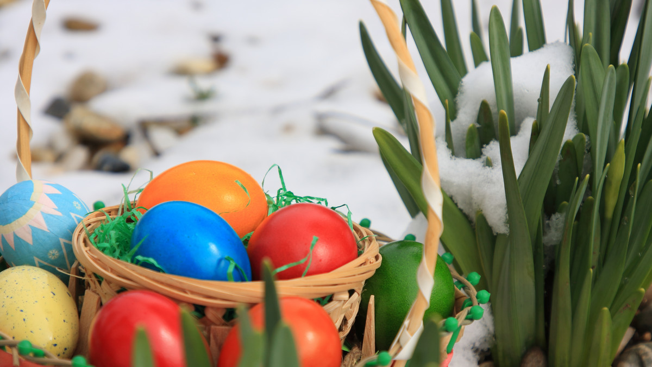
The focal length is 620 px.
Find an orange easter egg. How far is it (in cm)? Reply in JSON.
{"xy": [211, 191], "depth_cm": 30.7}
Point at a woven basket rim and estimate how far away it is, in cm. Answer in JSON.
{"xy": [221, 289], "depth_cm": 24.0}
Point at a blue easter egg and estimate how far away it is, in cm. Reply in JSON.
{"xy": [191, 242], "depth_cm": 26.0}
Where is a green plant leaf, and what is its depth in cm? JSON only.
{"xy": [544, 155], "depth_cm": 28.9}
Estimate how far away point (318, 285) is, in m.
0.25
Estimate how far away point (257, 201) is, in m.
0.32
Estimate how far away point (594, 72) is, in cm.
30.3
